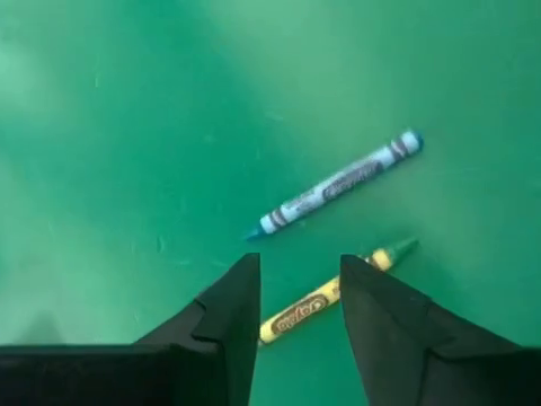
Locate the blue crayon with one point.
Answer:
(338, 183)

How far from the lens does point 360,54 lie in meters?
0.176

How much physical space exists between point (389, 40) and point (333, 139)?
0.053 m

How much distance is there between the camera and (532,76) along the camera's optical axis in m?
0.150

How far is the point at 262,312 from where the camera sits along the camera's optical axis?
6.74 inches

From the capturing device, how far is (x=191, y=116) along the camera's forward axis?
202 millimetres

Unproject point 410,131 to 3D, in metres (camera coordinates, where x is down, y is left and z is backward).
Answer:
(-0.032, -0.062, -0.162)

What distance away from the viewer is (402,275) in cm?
15.5

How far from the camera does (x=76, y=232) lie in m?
0.216

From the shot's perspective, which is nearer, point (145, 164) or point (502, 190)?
point (502, 190)

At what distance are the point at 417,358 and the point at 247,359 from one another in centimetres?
3.5

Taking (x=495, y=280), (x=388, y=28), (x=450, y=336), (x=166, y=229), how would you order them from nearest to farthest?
(x=450, y=336) < (x=495, y=280) < (x=388, y=28) < (x=166, y=229)

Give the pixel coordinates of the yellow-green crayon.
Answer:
[334,292]

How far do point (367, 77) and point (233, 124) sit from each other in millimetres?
71

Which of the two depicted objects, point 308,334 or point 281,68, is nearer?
point 308,334

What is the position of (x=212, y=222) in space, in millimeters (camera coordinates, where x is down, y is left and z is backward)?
(10, 30, -188)

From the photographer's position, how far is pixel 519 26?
15.5cm

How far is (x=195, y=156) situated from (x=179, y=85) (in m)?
0.045

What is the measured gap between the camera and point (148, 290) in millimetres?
194
